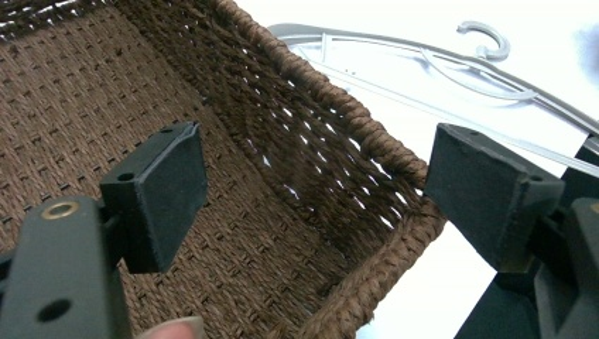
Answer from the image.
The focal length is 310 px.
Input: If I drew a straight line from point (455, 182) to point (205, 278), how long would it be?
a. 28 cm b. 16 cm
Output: b
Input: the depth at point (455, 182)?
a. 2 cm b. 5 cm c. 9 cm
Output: c
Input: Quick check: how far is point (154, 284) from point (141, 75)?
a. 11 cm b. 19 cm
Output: b
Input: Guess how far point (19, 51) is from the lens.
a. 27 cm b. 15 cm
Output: a
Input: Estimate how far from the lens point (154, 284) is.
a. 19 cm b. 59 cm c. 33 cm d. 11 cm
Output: a
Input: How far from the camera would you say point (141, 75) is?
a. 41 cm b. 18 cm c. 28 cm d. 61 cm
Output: c
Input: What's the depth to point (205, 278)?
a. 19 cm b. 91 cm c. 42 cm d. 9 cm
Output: a
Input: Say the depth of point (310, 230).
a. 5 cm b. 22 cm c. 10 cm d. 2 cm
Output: b
